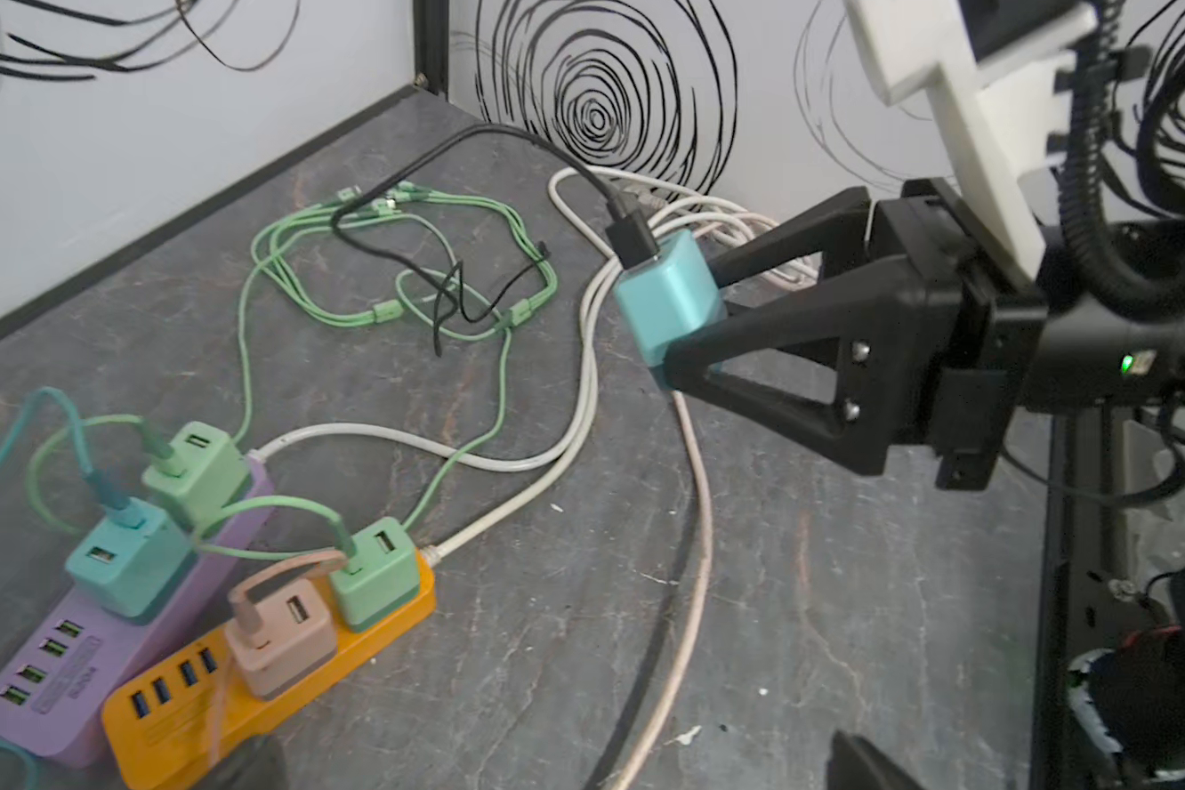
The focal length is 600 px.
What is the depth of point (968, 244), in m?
0.18
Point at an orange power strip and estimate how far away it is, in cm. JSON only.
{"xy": [162, 743], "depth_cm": 27.4}
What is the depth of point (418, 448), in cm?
41.5
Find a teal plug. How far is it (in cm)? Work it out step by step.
Position in the image: (126, 561)
Edge pixels: (97, 525), (169, 592)
Apparent span = √((169 - 97)² + (592 - 525)²) = 98 px
True span ≈ 4.5 cm
Distance = focal length × true span / apparent span = 600 × 4.5 / 98 = 27.6 cm
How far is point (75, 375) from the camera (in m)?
0.41
